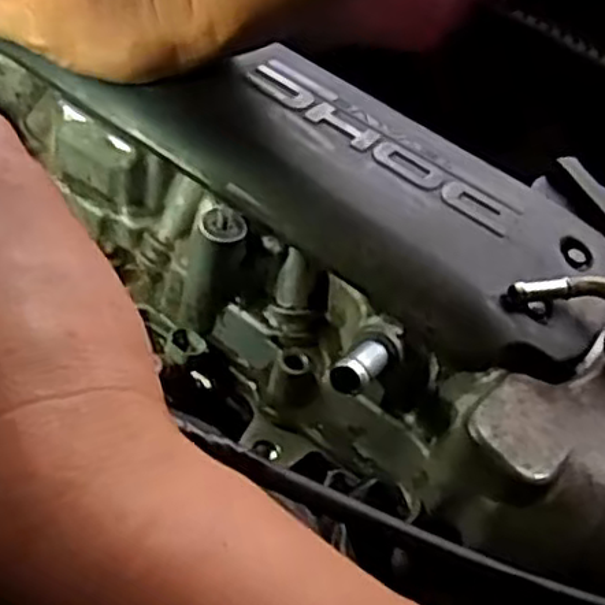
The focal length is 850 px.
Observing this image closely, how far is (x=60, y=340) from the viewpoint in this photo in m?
0.136

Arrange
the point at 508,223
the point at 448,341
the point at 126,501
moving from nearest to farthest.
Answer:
the point at 126,501 < the point at 448,341 < the point at 508,223

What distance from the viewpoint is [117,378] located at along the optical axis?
137mm

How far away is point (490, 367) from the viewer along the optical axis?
0.331 meters

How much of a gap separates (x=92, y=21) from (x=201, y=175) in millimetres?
77

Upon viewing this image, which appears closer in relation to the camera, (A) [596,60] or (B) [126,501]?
(B) [126,501]

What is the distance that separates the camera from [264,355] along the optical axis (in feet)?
1.225

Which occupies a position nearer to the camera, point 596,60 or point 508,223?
point 508,223

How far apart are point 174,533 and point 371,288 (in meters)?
0.232

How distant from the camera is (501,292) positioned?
0.338m

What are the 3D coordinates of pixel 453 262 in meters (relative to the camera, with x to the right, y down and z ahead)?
(0.061, -0.016, 0.345)

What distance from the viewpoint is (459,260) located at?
0.346 m

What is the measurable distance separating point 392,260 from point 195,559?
0.785 feet

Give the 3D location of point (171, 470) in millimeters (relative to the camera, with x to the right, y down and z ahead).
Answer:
(-19, 25, 126)

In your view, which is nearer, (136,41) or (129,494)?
(129,494)

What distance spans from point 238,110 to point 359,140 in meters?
0.056

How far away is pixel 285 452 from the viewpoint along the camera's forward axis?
1.203 feet

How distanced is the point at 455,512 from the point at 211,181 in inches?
6.61

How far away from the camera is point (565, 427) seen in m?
0.314

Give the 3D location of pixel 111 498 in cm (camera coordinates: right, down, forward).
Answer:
(-2.7, 2.8, 12.0)

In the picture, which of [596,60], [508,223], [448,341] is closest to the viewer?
[448,341]

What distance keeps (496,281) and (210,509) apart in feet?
0.787

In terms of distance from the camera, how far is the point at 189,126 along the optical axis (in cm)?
37.2
